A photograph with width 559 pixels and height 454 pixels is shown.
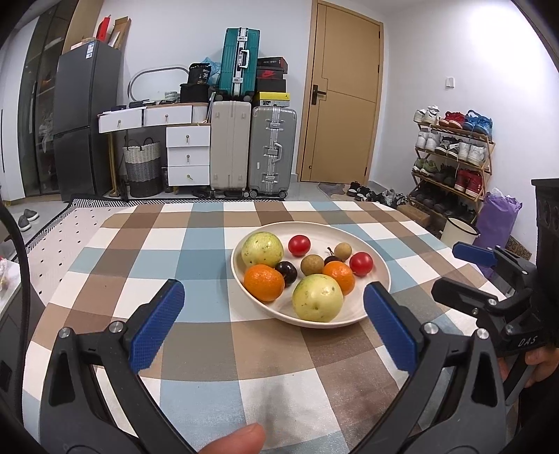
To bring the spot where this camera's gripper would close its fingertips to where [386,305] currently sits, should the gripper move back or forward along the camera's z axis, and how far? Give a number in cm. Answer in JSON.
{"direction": "back", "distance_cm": 4.9}

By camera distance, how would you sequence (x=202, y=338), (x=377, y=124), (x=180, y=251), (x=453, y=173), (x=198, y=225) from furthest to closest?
1. (x=377, y=124)
2. (x=453, y=173)
3. (x=198, y=225)
4. (x=180, y=251)
5. (x=202, y=338)

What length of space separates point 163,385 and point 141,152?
167.8 centimetres

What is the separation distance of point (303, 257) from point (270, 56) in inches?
83.15

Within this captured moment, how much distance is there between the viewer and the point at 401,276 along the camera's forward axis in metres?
0.266

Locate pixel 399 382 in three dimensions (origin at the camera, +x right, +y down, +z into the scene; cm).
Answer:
(11.3, 14.7, 12.4)

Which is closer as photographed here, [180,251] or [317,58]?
[180,251]

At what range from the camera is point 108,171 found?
4.873 feet

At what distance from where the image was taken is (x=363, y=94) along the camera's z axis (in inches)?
76.77

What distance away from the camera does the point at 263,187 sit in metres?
1.702

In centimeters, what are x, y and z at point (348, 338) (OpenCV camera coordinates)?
(7.4, 11.7, 17.7)

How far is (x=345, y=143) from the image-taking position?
2190 millimetres

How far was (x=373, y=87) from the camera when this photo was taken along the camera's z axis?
75.64 inches

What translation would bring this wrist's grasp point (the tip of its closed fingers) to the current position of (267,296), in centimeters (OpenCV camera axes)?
(-0.6, 4.0, 6.5)

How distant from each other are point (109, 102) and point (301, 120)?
6.285ft

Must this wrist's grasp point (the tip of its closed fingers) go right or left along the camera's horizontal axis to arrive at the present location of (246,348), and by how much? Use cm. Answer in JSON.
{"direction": "left", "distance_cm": 2.4}

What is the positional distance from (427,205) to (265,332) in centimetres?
167.1

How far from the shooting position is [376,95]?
1972 millimetres

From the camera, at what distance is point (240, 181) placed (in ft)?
5.493

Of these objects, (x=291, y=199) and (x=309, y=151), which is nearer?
(x=291, y=199)

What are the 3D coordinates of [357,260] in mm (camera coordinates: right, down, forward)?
(106, 53, 254)

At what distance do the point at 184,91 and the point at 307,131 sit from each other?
1276mm

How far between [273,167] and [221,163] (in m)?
0.407

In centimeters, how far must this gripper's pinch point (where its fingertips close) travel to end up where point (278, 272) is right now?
10.1

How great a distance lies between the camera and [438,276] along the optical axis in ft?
0.867

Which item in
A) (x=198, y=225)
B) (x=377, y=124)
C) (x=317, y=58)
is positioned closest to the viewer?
(x=198, y=225)

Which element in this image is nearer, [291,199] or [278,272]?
[278,272]
